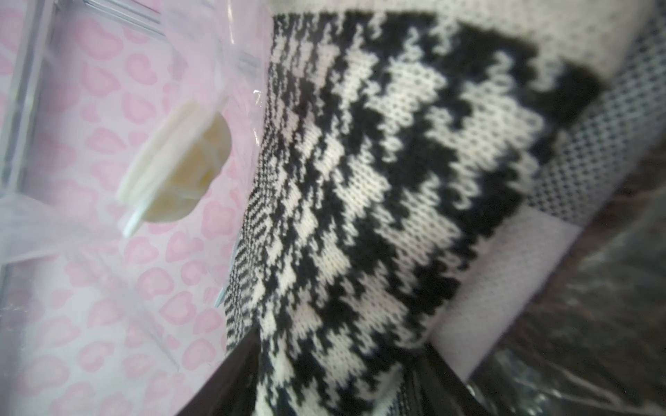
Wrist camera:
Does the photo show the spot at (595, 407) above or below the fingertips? below
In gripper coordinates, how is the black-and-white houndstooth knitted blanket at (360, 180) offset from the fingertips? right by 0.9cm, up by 6.3cm, forward by 0.5cm
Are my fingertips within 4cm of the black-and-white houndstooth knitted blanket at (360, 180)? nope
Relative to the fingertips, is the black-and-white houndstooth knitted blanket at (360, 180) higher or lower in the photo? higher
